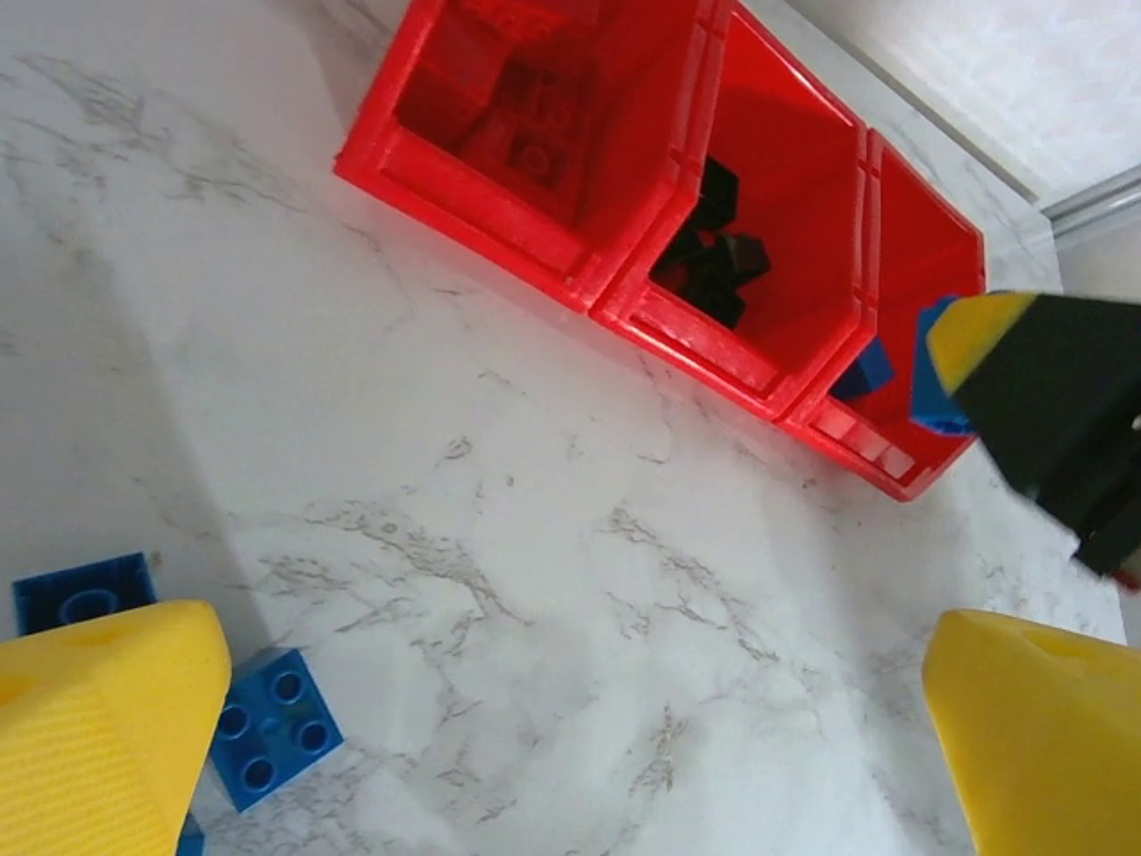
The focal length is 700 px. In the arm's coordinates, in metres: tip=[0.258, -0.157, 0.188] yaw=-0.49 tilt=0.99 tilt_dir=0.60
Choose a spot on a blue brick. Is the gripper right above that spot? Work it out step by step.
Blue brick: at (57, 598)
Going straight down, the gripper lands at: (273, 646)
Error right in the picture ~ -0.062 m
Error up in the picture ~ 0.011 m
Picture right, in the arm's axes = (cos(yaw), sin(yaw)) = (cos(-0.49), sin(-0.49)) = (0.882, -0.471)
Picture up, in the arm's axes = (-sin(yaw), cos(yaw)) = (0.471, 0.882)
Move = error right * picture right + error up * picture up = -0.062 * (0.882, -0.471) + 0.011 * (0.471, 0.882) = (-0.050, 0.039) m
Goal = tip + move = (0.258, -0.157) + (-0.050, 0.039) = (0.208, -0.118) m
Distance to move = sqrt((-0.050)**2 + 0.039**2) = 0.063 m
Lined up (within 0.02 m)? 0.063 >= 0.02, so no
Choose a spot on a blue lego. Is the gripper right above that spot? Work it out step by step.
Blue lego: at (275, 732)
Going straight down, the gripper lands at: (273, 646)
Error right in the picture ~ -0.005 m
Error up in the picture ~ -0.023 m
Picture right, in the arm's axes = (cos(yaw), sin(yaw)) = (cos(-0.49), sin(-0.49)) = (0.882, -0.471)
Picture up, in the arm's axes = (-sin(yaw), cos(yaw)) = (0.471, 0.882)
Move = error right * picture right + error up * picture up = -0.005 * (0.882, -0.471) + (-0.023) * (0.471, 0.882) = (-0.015, -0.018) m
Goal = tip + move = (0.258, -0.157) + (-0.015, -0.018) = (0.243, -0.175) m
Distance to move = sqrt((-0.015)**2 + (-0.018)**2) = 0.023 m
Lined up (within 0.02 m)? 0.023 >= 0.02, so no
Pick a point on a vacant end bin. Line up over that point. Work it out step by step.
Vacant end bin: at (929, 259)
Going straight down, the gripper lands at: (273, 646)
Error right in the picture ~ 0.356 m
Error up in the picture ~ 0.246 m
Picture right, in the arm's axes = (cos(yaw), sin(yaw)) = (cos(-0.49), sin(-0.49)) = (0.882, -0.471)
Picture up, in the arm's axes = (-sin(yaw), cos(yaw)) = (0.471, 0.882)
Move = error right * picture right + error up * picture up = 0.356 * (0.882, -0.471) + 0.246 * (0.471, 0.882) = (0.430, 0.049) m
Goal = tip + move = (0.258, -0.157) + (0.430, 0.049) = (0.688, -0.108) m
Distance to move = sqrt(0.430**2 + 0.049**2) = 0.433 m
Lined up before the move (within 0.02 m)? 0.433 >= 0.02, so no
